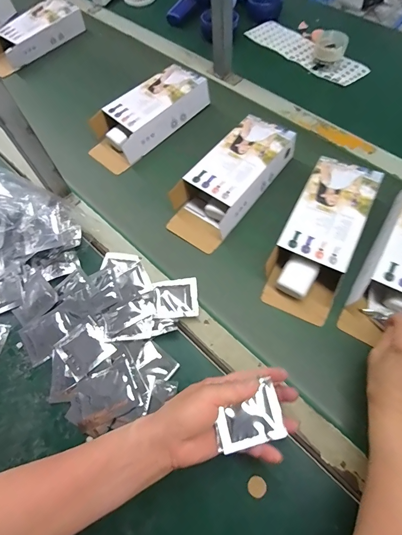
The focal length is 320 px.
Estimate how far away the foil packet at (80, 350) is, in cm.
45.2
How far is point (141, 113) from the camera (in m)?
0.625
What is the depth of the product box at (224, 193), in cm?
55.9
